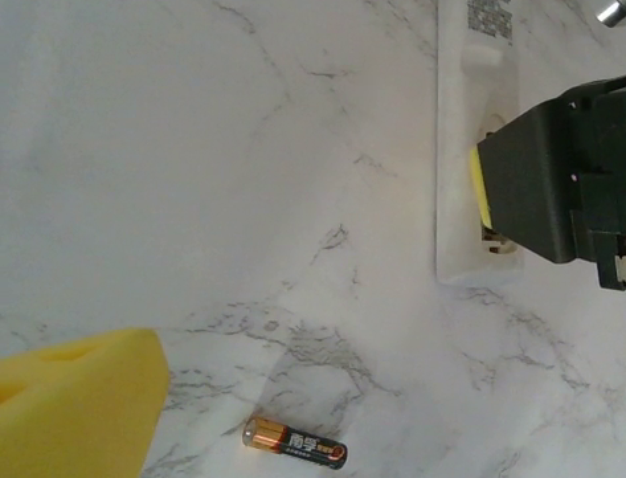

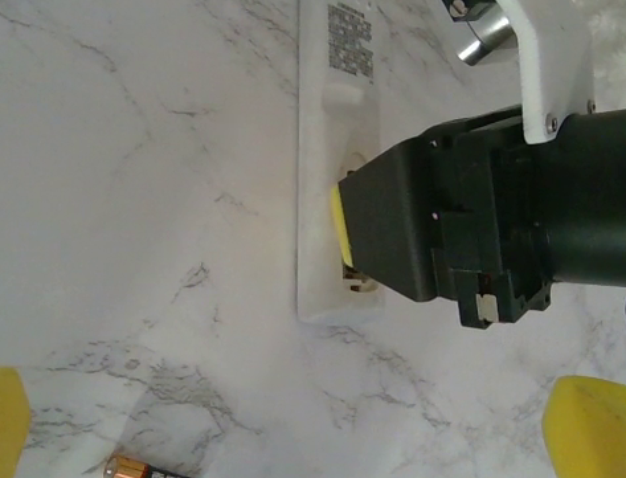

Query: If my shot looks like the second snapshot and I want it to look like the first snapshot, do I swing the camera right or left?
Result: left
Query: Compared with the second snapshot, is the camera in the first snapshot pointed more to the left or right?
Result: left
